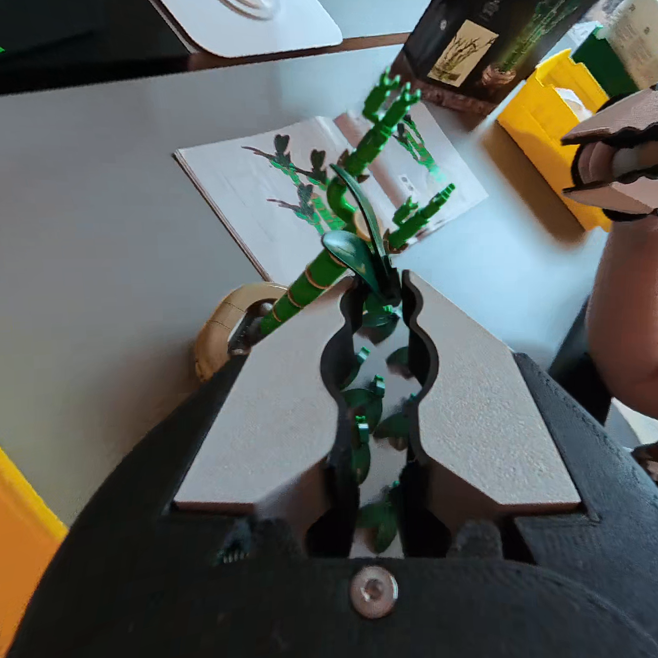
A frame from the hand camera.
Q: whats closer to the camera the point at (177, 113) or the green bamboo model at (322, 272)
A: Closer: the green bamboo model at (322, 272)
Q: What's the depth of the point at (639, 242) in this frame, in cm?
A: About 37.1 cm.
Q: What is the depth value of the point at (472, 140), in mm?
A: The point at (472, 140) sits about 597 mm away.
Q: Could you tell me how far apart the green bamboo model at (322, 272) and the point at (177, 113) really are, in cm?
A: My estimate is 27.7 cm.
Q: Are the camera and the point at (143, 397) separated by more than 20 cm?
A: Yes.
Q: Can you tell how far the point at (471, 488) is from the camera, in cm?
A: It's roughly 6.4 cm from the lens.
